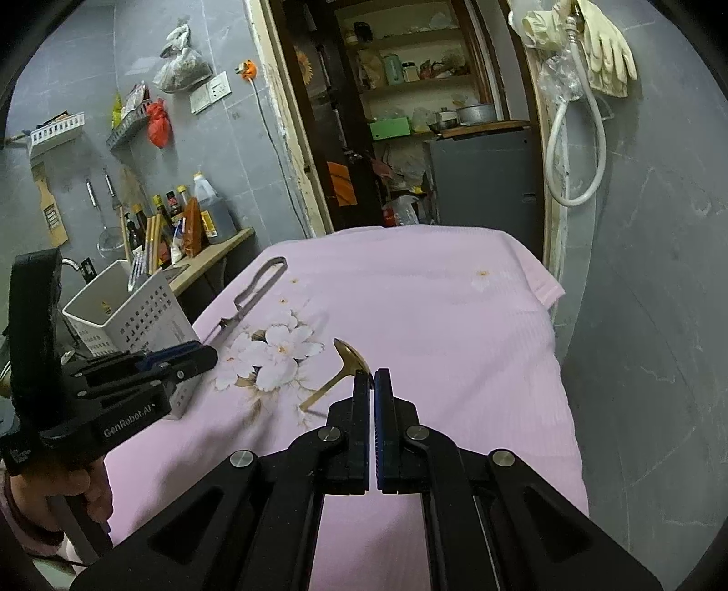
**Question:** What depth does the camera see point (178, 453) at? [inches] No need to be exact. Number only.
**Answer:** 8

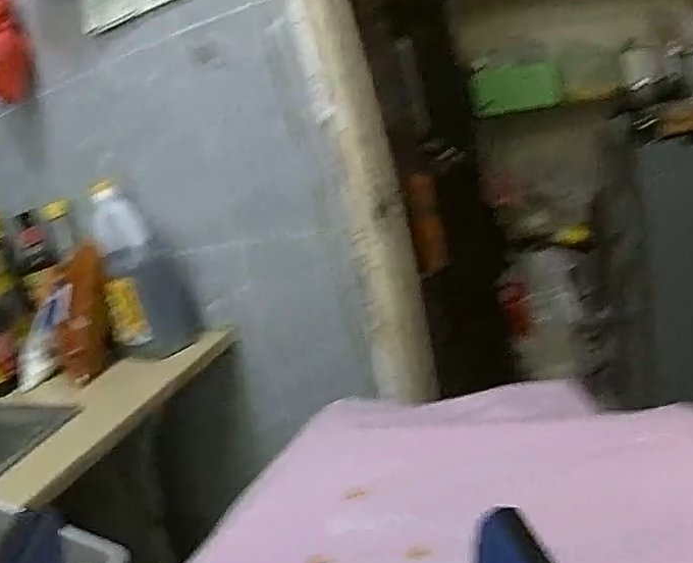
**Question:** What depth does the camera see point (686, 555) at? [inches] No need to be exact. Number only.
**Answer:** 12

